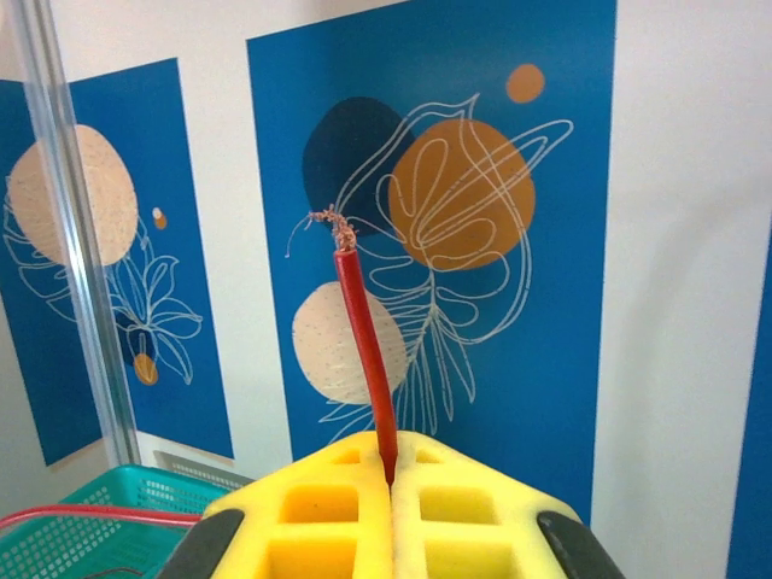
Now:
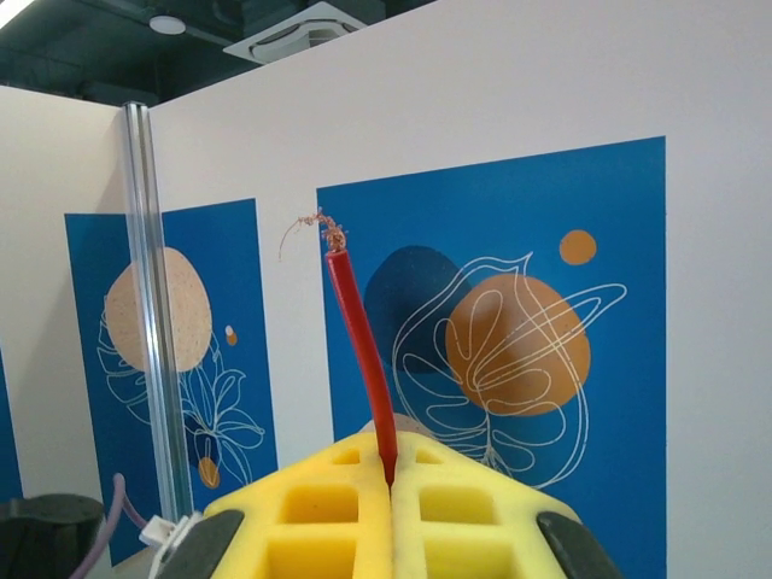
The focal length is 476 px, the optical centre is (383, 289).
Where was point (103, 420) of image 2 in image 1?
[19, 315]
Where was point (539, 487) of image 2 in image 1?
[482, 340]
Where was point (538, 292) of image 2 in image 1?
[484, 136]
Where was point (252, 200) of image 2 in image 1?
[174, 60]
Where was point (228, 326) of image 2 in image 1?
[156, 208]
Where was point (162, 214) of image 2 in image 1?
[69, 84]
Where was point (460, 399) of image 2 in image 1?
[404, 259]
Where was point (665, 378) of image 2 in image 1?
[606, 214]
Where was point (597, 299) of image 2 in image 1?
[543, 138]
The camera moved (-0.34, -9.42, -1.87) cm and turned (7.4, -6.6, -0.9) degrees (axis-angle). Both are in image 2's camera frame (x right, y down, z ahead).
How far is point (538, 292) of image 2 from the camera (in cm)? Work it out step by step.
Match in image 1: (484, 136)
Lens distortion: small
With the camera's turn undone = (484, 136) rotated by (-7.4, 6.6, 0.9) degrees = (541, 200)
Disparity in y = 200 − 292 = -92 px
Pixels from centre = 200 − 289 = -89 px
Depth = (focal length × move down − pixels from centre × move ahead) ÷ disparity = (476 × (-9.42) − (-89) × (-1.87)) ÷ (-92) = (-4483.92 − 166.43) ÷ (-92) = -4650.35 ÷ (-92) = 50.5 cm
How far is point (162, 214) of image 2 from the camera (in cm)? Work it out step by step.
Match in image 1: (69, 84)
Lens distortion: small
With the camera's turn undone = (69, 84) rotated by (-7.4, 6.6, 0.9) degrees = (156, 160)
Disparity in y = 160 − 214 = -54 px
Pixels from centre = 160 − 289 = -129 px
Depth = (focal length × move down − pixels from centre × move ahead) ÷ disparity = (476 × (-9.42) − (-129) × (-1.87)) ÷ (-54) = (-4483.92 − 241.23) ÷ (-54) = -4725.15 ÷ (-54) = 87.5 cm
